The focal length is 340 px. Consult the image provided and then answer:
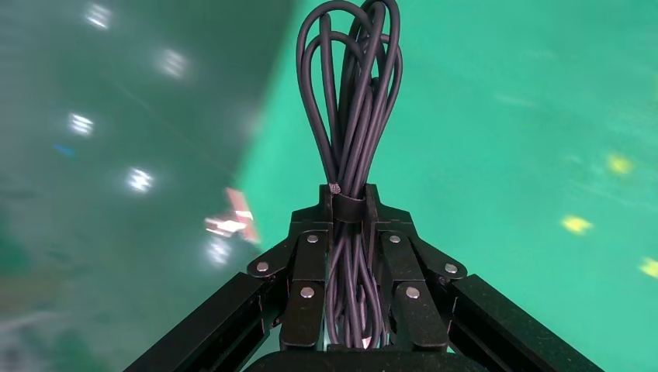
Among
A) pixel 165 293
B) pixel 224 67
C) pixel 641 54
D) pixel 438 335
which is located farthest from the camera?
pixel 165 293

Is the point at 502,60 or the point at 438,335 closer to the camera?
the point at 438,335

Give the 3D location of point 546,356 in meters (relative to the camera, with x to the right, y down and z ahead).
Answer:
(0.050, 0.039, 0.077)

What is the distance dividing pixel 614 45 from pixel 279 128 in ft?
1.082

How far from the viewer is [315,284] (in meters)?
0.100

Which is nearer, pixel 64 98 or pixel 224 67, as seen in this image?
pixel 224 67

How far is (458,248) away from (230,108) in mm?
334

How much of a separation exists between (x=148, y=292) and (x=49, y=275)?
1.262ft

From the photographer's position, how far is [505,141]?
303 millimetres

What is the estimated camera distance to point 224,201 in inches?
19.23

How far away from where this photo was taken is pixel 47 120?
0.703 m

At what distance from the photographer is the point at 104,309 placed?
697mm

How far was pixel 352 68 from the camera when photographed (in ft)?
0.508

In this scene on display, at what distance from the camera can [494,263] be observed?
322 mm

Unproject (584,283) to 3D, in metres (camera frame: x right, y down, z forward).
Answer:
(0.221, 0.081, 0.290)

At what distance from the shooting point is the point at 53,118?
2.265ft

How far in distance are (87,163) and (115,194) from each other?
101mm

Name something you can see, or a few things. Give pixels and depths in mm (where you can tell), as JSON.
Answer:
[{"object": "metal clip", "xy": [231, 223], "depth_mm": 489}, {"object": "tie", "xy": [349, 208]}]
